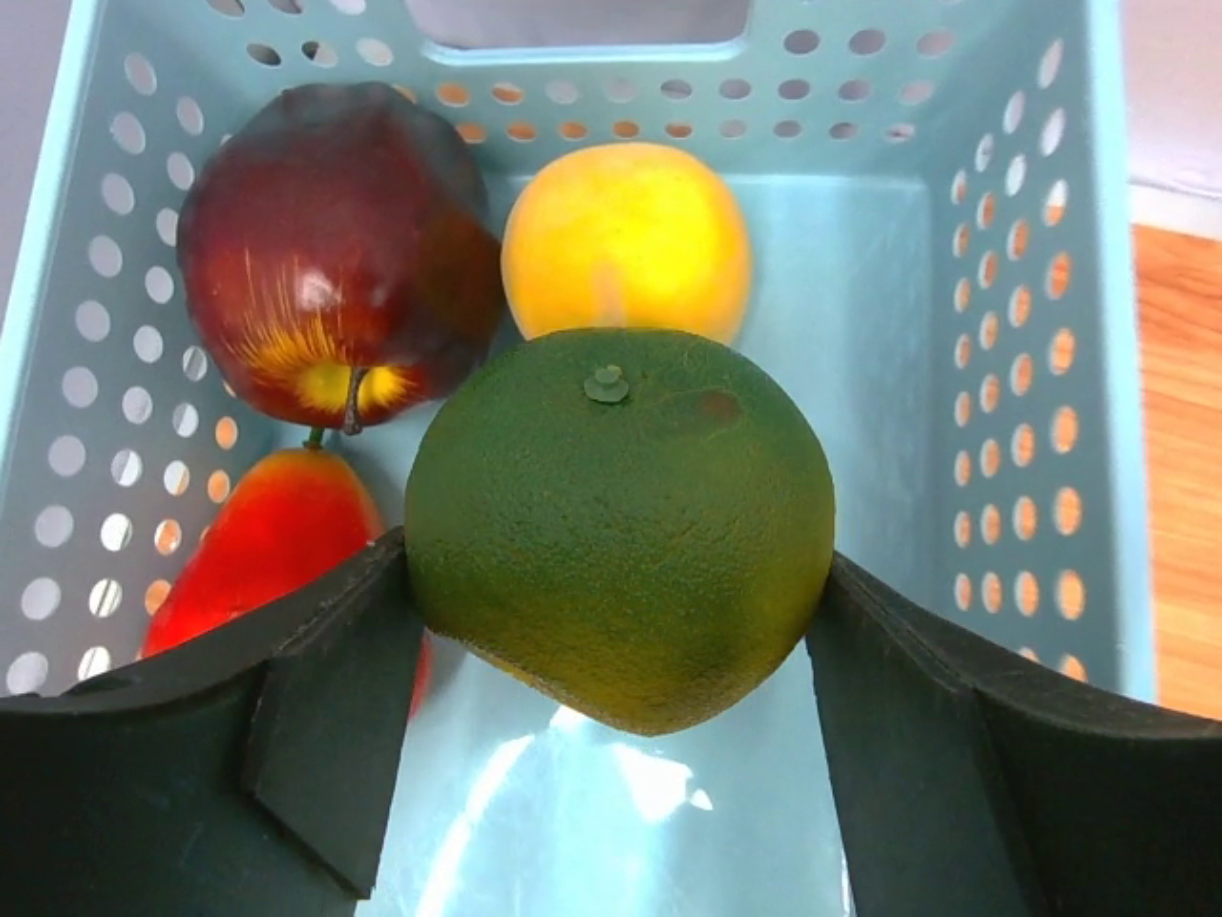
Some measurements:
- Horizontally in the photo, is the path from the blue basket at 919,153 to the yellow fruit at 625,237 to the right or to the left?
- left
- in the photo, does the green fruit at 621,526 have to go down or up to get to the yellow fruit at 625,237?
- up
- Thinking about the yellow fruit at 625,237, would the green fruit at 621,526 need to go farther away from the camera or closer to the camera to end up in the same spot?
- farther
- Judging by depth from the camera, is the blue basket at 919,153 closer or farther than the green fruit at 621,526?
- farther
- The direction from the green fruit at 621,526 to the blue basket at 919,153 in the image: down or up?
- up
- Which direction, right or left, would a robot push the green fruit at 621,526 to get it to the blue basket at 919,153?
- right
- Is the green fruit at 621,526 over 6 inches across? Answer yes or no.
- no
